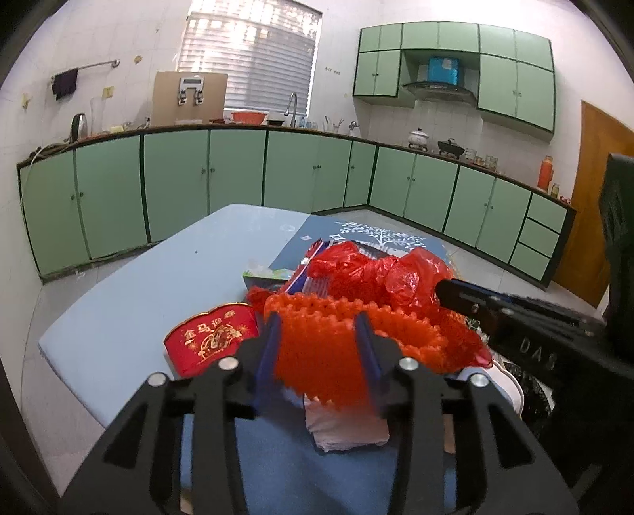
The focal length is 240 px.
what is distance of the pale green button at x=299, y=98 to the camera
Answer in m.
No pale green button in view.
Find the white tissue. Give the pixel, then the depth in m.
x=344, y=427, 0.14m
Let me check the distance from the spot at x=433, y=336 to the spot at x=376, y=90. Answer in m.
Around 3.03m.
